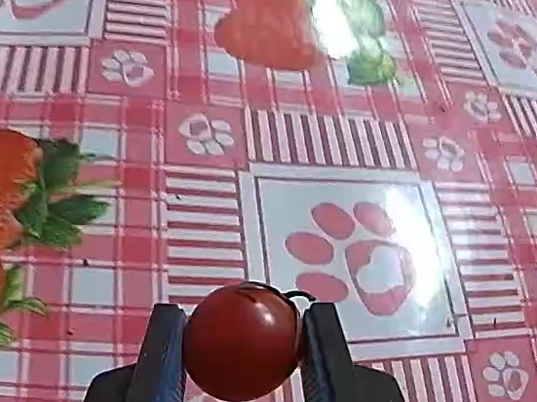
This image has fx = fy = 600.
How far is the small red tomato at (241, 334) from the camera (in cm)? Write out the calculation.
True size ~ 2.3 cm
Edges: (241, 283), (241, 400)
Size in pixels = 400 - 283 = 117 px
Depth = focal length * true size / size in pixels = 600 * 2.3 / 117 = 11.8 cm
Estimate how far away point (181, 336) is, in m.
0.110
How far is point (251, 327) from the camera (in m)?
0.108
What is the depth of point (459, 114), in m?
0.249
